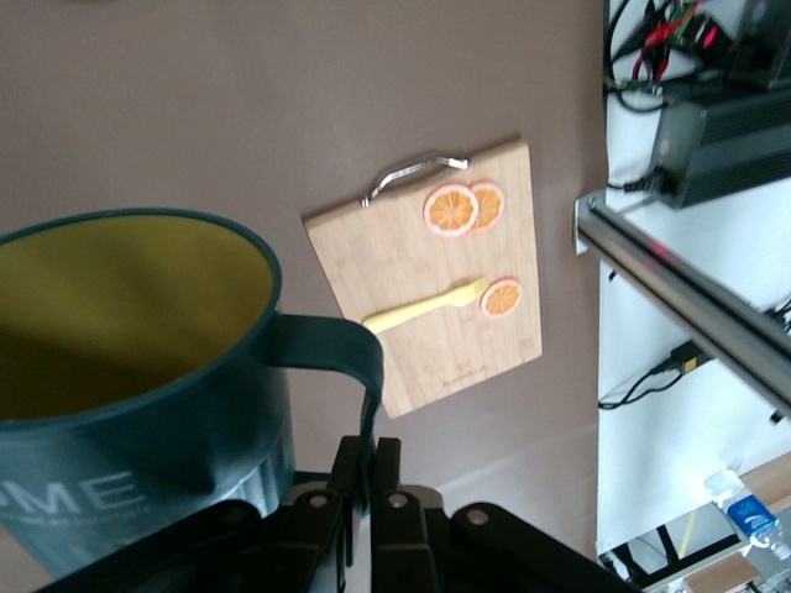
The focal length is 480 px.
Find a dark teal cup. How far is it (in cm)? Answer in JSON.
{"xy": [146, 340], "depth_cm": 16.0}
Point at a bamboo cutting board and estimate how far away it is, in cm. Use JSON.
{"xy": [383, 260], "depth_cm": 51.2}
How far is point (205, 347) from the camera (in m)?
0.165
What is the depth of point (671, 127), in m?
0.527
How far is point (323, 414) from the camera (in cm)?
65.2
